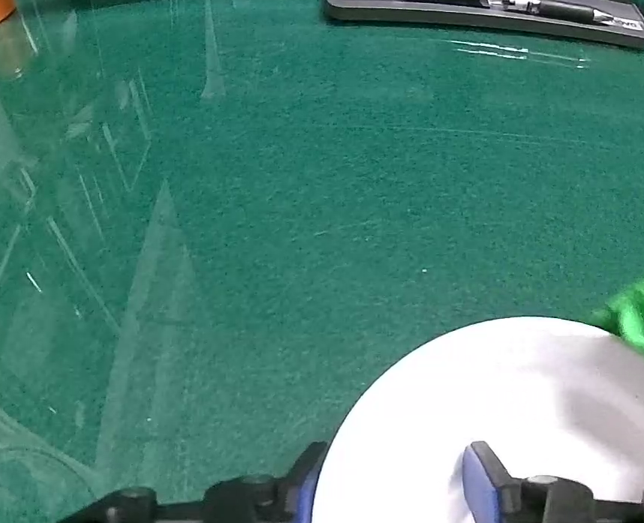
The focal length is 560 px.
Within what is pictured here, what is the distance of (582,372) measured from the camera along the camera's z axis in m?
0.140

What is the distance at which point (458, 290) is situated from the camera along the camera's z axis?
0.218m

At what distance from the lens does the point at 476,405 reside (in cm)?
14.2

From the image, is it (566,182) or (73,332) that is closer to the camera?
(73,332)

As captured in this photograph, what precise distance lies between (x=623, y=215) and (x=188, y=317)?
0.667 ft

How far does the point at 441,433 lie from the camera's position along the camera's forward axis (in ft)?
0.450

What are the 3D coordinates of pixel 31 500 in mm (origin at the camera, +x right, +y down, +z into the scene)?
(-111, 84, 173)

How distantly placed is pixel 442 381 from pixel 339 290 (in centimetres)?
8.8

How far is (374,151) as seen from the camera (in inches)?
10.53

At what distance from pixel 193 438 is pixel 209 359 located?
0.031 meters

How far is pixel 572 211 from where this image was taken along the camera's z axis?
241mm

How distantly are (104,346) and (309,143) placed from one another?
0.136 metres

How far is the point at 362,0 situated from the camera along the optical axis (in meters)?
0.339

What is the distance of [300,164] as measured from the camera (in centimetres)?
26.3

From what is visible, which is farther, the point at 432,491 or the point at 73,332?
the point at 73,332

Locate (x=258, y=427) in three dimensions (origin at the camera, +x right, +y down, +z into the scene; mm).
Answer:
(-23, 57, 188)

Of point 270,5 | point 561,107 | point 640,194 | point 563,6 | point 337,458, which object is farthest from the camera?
point 270,5
